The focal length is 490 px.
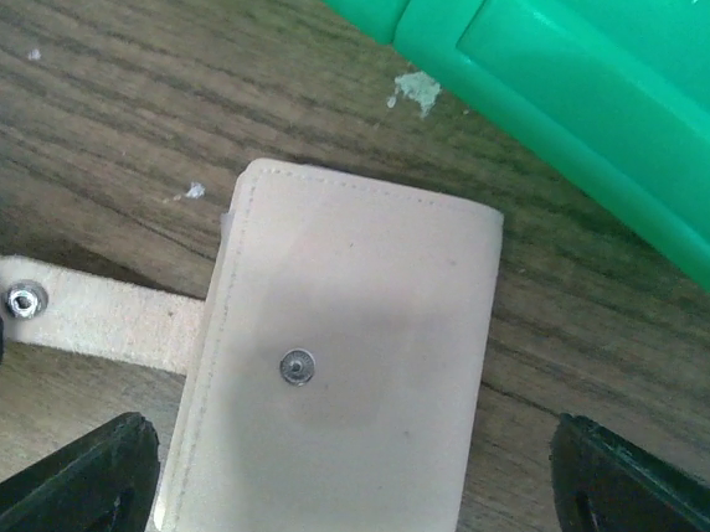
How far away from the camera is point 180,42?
15.3 centimetres

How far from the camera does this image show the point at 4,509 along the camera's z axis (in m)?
0.06

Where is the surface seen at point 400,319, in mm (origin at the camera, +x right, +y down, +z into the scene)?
(12, 14, 127)

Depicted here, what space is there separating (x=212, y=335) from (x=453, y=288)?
0.06 metres

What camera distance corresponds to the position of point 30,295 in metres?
0.13

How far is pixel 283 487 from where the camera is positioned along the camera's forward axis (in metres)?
0.12

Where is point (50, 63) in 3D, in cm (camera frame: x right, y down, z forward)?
(-9.6, -6.4, 15.0)

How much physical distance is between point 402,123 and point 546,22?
0.05m

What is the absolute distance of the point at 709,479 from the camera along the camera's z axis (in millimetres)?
141

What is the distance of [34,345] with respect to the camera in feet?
0.45

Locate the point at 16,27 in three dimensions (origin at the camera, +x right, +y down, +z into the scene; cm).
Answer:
(-10.7, -7.6, 15.2)

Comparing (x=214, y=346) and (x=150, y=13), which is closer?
(x=214, y=346)

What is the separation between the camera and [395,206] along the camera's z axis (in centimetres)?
13.2

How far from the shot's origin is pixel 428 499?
0.12 meters

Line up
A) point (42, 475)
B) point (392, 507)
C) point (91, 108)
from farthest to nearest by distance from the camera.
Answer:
point (91, 108) > point (392, 507) > point (42, 475)

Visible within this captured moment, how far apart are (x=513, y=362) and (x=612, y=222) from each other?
0.05m

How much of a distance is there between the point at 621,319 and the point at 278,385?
0.10 m

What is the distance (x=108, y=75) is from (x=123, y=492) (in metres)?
0.12

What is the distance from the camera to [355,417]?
0.12 m

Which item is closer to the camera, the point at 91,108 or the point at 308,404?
the point at 308,404

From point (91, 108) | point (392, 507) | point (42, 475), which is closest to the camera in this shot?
point (42, 475)

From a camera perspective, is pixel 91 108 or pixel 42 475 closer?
pixel 42 475

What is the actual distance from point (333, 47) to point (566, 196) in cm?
8.8
